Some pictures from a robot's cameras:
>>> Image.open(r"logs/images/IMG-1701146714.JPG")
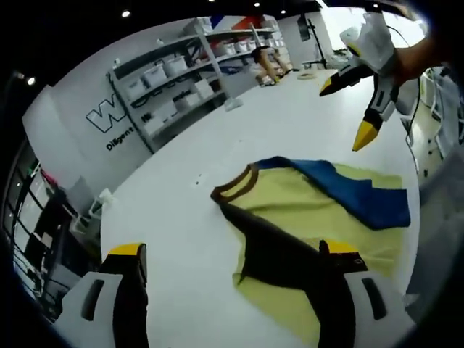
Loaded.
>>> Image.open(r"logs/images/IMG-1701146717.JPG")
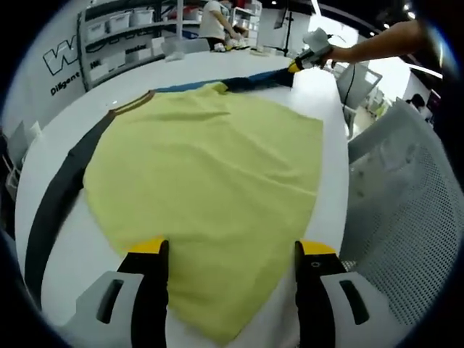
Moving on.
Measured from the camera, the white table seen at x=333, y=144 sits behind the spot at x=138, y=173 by 2.9 inches.
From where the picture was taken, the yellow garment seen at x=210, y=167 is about 6.8 inches away.
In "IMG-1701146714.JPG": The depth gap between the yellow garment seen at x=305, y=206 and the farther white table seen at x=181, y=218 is 4.1 inches.
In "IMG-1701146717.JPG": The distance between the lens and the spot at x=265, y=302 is 3.5 inches.
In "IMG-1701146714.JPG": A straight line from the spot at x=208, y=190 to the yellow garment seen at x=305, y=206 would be 10.1 inches long.
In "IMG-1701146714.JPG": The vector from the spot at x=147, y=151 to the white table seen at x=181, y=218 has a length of 91.7 inches.
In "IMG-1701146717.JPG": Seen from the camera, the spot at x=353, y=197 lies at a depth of 6.7 inches.
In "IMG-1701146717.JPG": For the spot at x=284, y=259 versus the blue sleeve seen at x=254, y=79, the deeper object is the blue sleeve seen at x=254, y=79.
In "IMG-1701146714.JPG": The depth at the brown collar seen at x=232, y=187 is 15.1 inches.
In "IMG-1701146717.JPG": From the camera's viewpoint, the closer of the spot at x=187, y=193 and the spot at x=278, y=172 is the spot at x=187, y=193.
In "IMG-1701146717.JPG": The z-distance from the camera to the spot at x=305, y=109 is 12.4 inches.
